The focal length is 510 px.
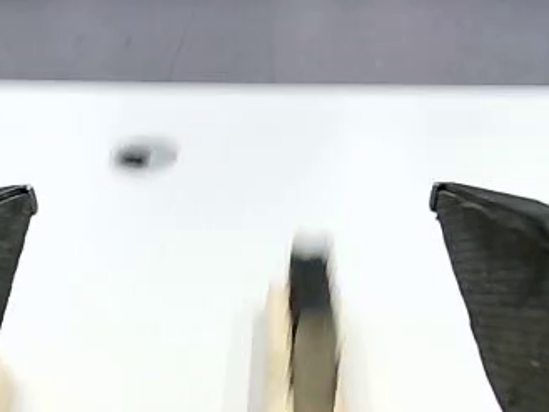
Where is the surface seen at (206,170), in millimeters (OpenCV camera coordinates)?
(-55, -28, 403)

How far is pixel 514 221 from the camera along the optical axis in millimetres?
76

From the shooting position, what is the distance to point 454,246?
0.096 meters

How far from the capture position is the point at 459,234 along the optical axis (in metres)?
0.094

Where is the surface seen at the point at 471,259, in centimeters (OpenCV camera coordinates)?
(3.3, 0.9, 9.0)

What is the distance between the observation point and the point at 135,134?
0.445 m

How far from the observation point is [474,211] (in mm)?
88

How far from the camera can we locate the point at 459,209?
0.306 ft

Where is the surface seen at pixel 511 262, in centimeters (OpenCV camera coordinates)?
(3.4, 0.8, 7.7)

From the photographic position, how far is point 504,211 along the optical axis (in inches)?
3.14

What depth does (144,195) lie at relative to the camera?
37.4 centimetres

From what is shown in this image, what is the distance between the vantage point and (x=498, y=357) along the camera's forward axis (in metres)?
0.082
